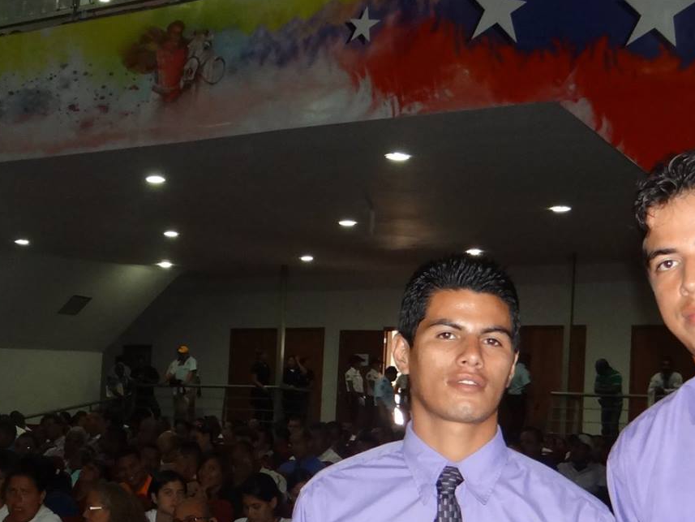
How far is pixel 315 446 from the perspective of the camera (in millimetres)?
11025

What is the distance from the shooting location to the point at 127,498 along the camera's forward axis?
5.41 meters

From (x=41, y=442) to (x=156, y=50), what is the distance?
4162mm

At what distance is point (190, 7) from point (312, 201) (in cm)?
311

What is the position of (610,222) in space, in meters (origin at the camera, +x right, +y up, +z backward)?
(2.87, 0.41, -12.33)

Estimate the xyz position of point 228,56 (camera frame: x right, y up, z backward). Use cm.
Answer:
(-93, 156, -854)

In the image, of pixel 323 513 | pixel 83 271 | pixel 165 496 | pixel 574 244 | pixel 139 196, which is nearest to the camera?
pixel 323 513

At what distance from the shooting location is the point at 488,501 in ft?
5.00

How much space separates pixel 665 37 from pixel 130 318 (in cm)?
1423

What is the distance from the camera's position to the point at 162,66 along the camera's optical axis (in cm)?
890

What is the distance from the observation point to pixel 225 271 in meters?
18.7

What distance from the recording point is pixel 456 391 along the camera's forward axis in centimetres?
154

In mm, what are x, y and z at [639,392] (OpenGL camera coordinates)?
(4090, -1868, -15574)

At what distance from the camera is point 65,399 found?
19195 millimetres

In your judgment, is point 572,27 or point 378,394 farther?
point 378,394

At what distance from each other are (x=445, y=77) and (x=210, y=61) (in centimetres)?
210

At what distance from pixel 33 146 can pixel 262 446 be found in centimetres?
370

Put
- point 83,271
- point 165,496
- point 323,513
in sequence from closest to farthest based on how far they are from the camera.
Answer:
1. point 323,513
2. point 165,496
3. point 83,271

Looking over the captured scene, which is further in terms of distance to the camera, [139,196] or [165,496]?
[139,196]

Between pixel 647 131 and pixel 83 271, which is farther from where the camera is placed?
pixel 83 271

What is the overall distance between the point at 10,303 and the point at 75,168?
7.83m

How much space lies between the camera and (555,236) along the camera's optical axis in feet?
44.2

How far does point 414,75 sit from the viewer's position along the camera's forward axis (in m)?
7.63
